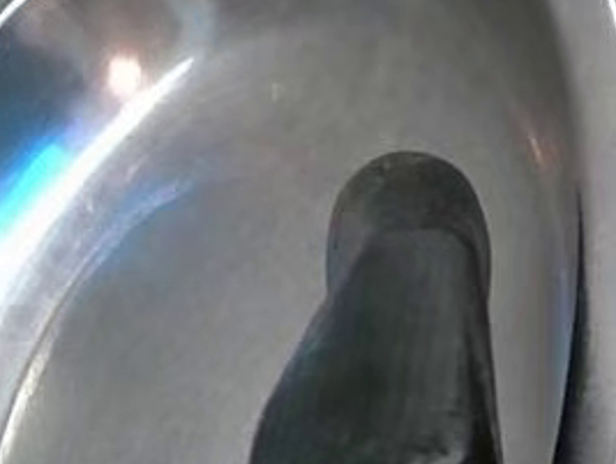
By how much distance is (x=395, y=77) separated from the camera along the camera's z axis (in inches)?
5.88

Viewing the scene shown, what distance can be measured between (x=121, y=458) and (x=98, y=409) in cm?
1.6

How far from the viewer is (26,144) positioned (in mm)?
216

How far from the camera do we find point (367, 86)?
0.155 m

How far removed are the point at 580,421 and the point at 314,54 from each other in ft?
0.374

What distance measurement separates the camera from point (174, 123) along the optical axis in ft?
0.658

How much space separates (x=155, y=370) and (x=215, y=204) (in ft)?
0.108

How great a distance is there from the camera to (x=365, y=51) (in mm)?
157

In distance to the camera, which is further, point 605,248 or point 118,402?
point 118,402

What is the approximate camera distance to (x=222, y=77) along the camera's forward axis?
0.191 metres

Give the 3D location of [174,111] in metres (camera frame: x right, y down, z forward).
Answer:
(-0.027, -0.025, 0.201)

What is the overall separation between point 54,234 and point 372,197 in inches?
5.54

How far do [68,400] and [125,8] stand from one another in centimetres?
8.0

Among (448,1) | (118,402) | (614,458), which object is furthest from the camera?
(118,402)

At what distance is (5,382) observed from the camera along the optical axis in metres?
0.212

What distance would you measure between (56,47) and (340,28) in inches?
2.86

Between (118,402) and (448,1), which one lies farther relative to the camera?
(118,402)

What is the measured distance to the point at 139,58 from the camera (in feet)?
0.671

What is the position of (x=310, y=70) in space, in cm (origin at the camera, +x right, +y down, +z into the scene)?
(0.1, -2.9, 17.0)

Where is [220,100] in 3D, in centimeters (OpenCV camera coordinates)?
(-1.7, -2.6, 19.1)

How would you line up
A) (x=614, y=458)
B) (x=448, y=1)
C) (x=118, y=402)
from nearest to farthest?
(x=614, y=458) < (x=448, y=1) < (x=118, y=402)

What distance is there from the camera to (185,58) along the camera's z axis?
7.84 inches
